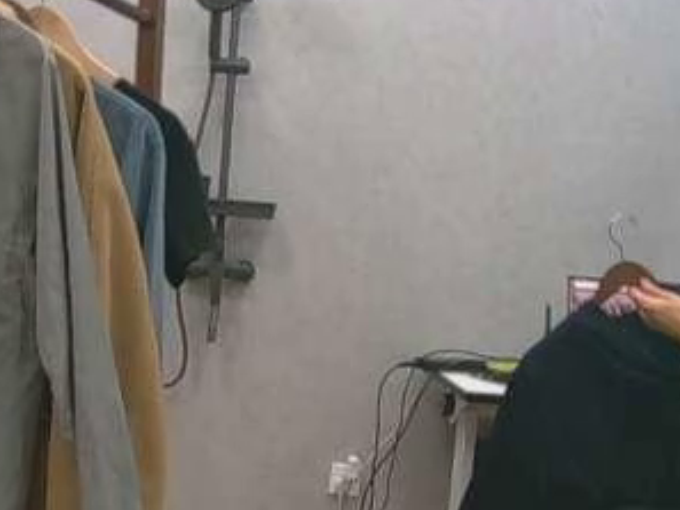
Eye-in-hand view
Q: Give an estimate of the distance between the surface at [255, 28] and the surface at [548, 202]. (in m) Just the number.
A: 0.89
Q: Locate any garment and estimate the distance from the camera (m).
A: [188, 193], 1.25 m
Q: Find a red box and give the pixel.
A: Not in the image
